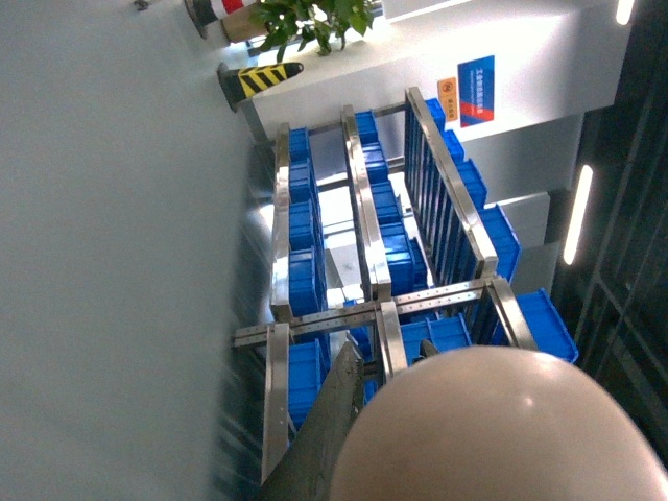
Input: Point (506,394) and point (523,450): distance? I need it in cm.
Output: roughly 1.0 cm
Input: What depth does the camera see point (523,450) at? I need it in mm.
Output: About 69 mm from the camera.
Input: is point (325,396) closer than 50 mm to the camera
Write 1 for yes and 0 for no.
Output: 0
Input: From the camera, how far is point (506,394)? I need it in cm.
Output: It's 7.7 cm away.
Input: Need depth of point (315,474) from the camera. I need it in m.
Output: 0.079 m from the camera.
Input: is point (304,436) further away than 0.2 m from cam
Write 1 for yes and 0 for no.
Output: 0
